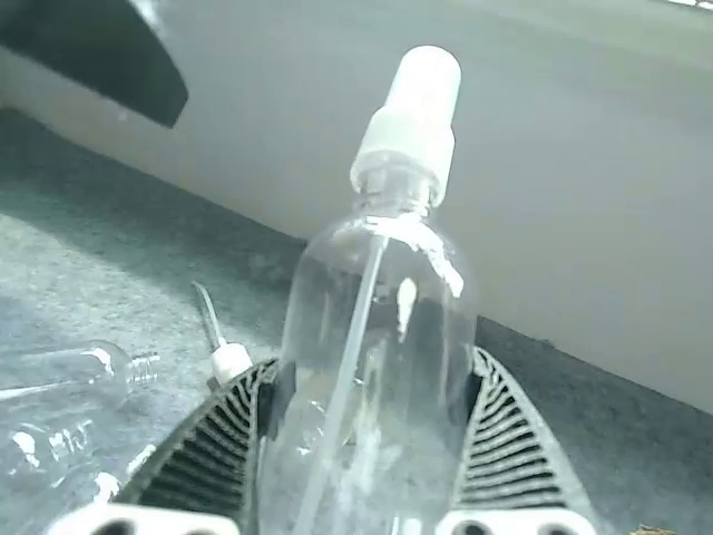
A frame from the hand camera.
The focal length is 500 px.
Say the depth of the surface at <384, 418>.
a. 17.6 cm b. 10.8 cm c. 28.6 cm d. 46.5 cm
b.
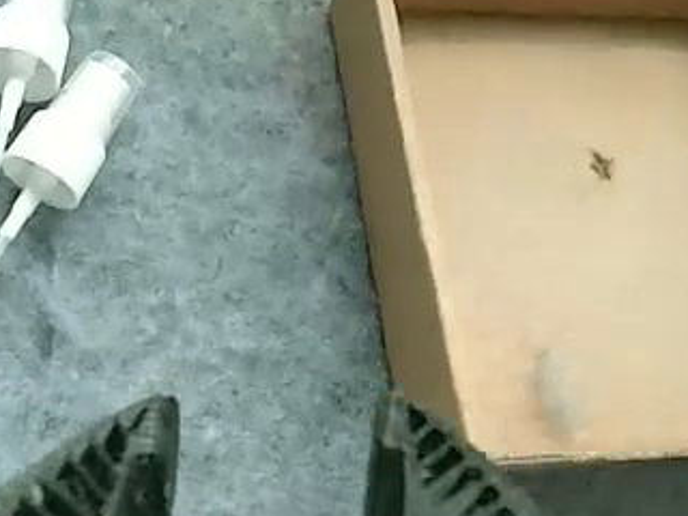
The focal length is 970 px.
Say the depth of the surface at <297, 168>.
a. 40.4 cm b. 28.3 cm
b.
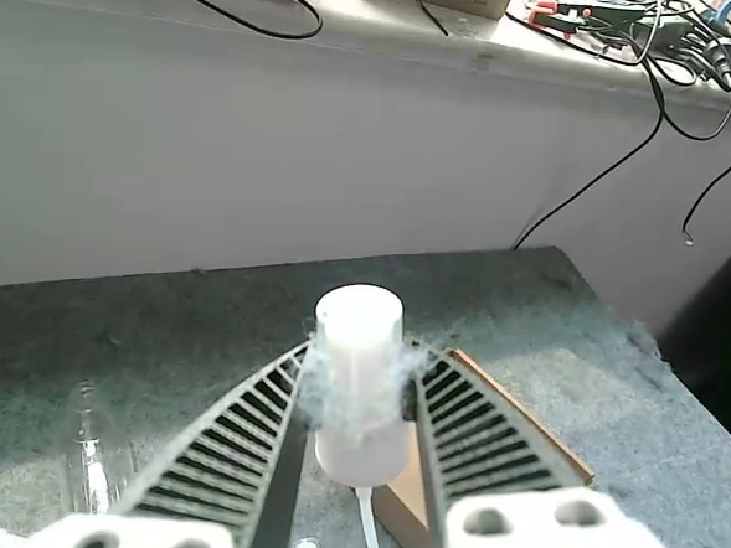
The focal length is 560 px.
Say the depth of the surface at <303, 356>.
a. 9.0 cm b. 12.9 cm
b.
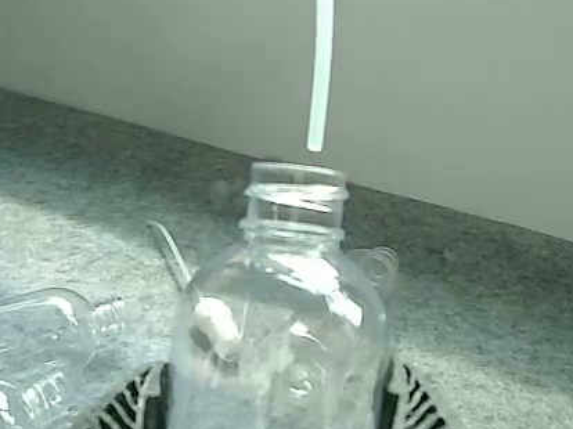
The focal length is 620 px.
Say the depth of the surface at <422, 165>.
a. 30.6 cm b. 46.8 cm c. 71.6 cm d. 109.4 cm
b.
